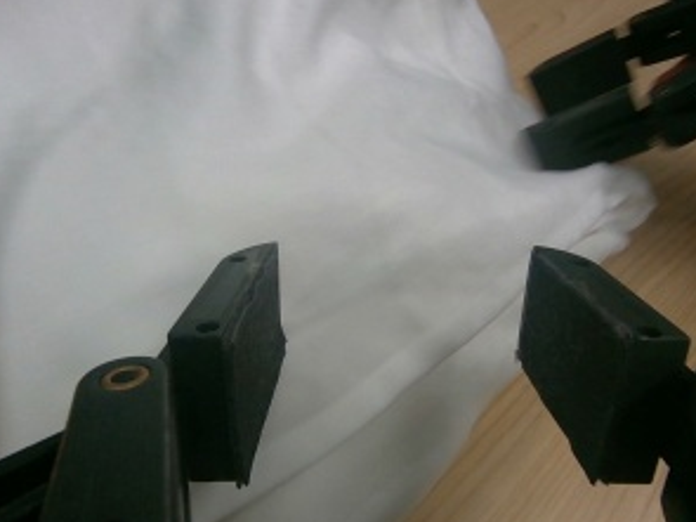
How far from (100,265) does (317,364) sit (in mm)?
92

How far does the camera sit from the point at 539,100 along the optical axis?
230 millimetres

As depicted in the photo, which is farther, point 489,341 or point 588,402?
point 489,341

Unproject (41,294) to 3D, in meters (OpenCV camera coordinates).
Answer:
(-0.110, 0.012, 0.185)

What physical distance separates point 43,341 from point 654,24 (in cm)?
25.6

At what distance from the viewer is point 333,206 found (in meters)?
0.21

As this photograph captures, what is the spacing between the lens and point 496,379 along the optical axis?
0.562ft

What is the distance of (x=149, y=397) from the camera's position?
0.07 m

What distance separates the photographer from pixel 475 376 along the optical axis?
6.71 inches

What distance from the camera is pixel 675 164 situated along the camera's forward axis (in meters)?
0.27

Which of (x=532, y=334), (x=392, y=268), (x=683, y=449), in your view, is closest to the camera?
(x=683, y=449)

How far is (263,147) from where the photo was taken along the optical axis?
0.23 meters

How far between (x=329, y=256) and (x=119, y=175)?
10.3 centimetres

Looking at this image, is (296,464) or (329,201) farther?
(329,201)

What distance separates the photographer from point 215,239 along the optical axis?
20.1 centimetres

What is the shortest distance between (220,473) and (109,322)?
120 mm

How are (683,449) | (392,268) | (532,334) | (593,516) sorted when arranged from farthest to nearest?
(392,268)
(593,516)
(532,334)
(683,449)

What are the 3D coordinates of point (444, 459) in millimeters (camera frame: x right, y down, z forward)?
(29, 60, 154)

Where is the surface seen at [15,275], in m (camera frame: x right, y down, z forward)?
(-0.123, 0.005, 0.190)

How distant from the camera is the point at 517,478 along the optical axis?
0.15 meters

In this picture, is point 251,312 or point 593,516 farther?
point 593,516

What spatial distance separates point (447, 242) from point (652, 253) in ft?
0.33

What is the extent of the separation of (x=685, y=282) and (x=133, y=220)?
231mm
